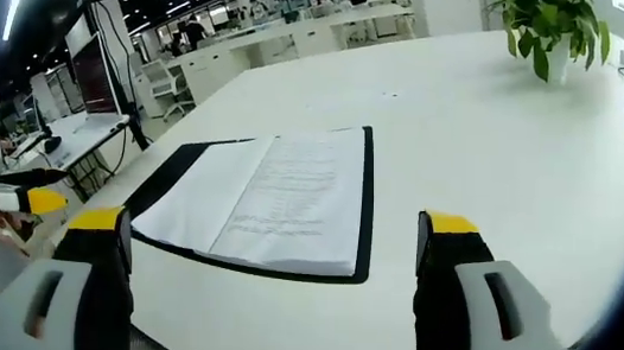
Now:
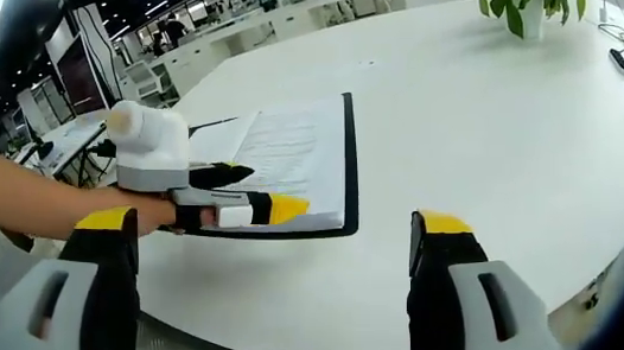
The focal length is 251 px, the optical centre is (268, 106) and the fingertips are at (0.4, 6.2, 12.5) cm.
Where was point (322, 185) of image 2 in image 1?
[336, 227]
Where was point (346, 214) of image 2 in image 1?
[358, 262]
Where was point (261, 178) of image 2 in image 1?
[274, 213]
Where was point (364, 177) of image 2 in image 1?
[379, 223]
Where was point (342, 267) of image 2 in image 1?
[348, 313]
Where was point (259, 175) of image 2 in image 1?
[272, 209]
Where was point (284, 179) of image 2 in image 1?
[298, 217]
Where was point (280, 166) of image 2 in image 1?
[295, 202]
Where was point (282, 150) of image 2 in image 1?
[298, 184]
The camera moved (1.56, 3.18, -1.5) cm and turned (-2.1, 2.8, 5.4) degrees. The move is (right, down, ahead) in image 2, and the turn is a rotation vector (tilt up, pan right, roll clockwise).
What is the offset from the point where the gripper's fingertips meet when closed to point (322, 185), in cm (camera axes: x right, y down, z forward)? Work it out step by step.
In image 1: (336, 227)
Lens distortion: too large to triangulate
Depth by eye ≈ 28.9 cm
Right of the camera ≈ 6.5 cm
Down from the camera ≈ 9.6 cm
From the fingertips = (right, down, depth) - fingertips = (6.5, 9.6, 28.9) - (0.4, 6.2, 12.5) = (6.1, 3.4, 16.4) cm
Is that point where the fingertips would close? no
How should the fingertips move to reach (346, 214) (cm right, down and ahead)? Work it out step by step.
In image 1: (358, 262)
Lens distortion: too large to triangulate
Depth by eye ≈ 24.9 cm
Right of the camera ≈ 8.6 cm
Down from the camera ≈ 11.9 cm
From the fingertips = (right, down, depth) - fingertips = (8.6, 11.9, 24.9) - (0.4, 6.2, 12.5) = (8.2, 5.7, 12.4) cm
Is that point where the fingertips would close? no
